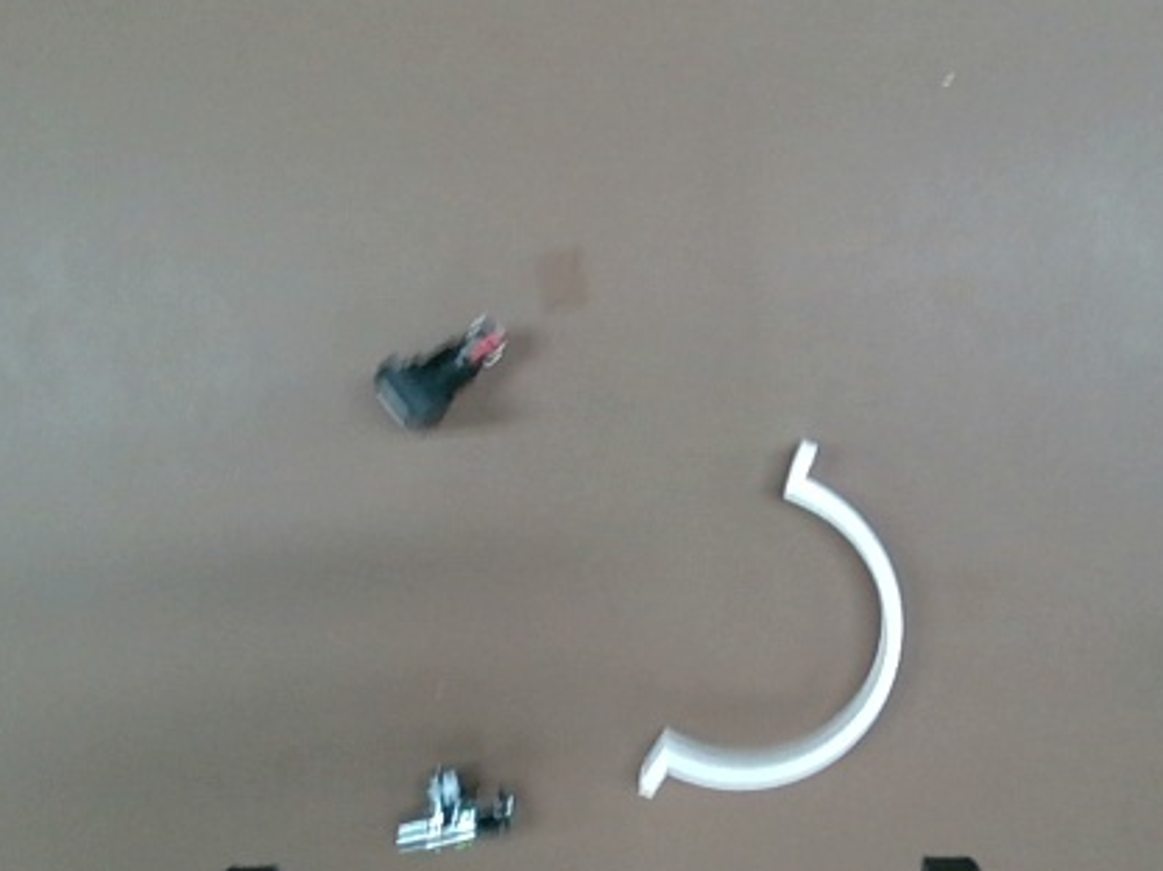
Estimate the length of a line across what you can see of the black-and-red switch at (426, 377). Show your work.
Real span ≈ 6.7 cm
Edges: (389, 415), (486, 318)
Span in pixels = √((486 − 389)² + (415 − 318)²) = 137 px
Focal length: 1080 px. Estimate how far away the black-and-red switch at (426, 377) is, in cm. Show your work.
Distance from the camera = focal length × real span ÷ span in pixels = 1080 × 6.7 ÷ 137 = 52.8 cm
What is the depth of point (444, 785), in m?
0.56
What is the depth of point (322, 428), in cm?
56.3
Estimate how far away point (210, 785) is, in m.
0.58
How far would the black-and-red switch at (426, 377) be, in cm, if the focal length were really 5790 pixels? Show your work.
Distance from the camera = focal length × real span ÷ span in pixels = 5790 × 6.7 ÷ 137 = 283.2 cm
